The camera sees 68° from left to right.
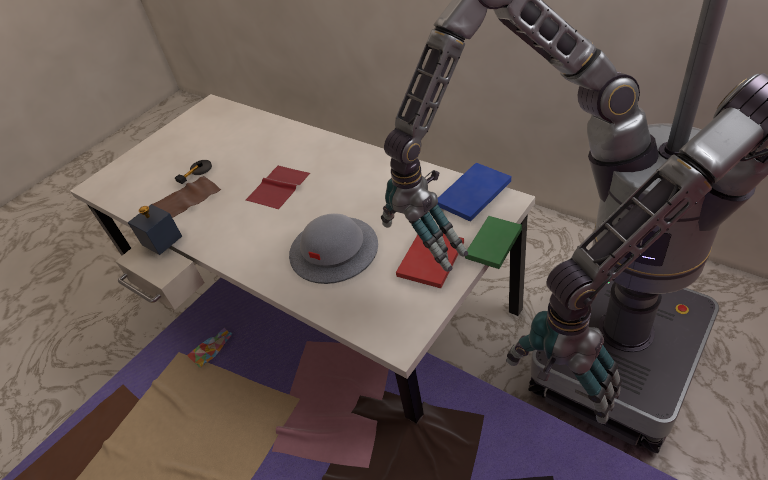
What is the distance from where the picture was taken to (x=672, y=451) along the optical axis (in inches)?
85.37

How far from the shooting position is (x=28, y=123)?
152.87 inches

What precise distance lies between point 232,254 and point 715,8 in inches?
67.90

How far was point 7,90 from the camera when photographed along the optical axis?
12.178 feet

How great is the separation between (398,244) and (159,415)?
1181 mm

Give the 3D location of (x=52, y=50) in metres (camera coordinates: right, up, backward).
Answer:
(-2.229, 1.274, -3.852)

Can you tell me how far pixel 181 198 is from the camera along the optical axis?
249.9 cm

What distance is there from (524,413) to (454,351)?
575 millimetres

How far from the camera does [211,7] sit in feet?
12.40

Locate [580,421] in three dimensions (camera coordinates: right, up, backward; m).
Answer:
(0.789, -0.729, -2.300)

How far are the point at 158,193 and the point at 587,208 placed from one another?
2.12 m

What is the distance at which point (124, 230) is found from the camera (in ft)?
11.67

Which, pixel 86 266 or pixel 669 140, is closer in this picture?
pixel 669 140

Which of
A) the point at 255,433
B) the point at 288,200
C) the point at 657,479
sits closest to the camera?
the point at 657,479

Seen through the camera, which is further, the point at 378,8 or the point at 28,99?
the point at 28,99

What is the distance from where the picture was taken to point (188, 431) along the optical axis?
222.0cm

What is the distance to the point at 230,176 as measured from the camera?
2574mm

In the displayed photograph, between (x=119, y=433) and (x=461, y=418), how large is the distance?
4.389 ft

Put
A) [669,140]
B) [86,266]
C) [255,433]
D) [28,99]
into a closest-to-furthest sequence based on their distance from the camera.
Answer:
[669,140]
[255,433]
[86,266]
[28,99]

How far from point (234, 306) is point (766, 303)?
7.875ft

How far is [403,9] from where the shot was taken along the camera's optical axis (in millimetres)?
2871

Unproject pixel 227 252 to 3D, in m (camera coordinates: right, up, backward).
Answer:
(-0.608, -0.049, -2.226)
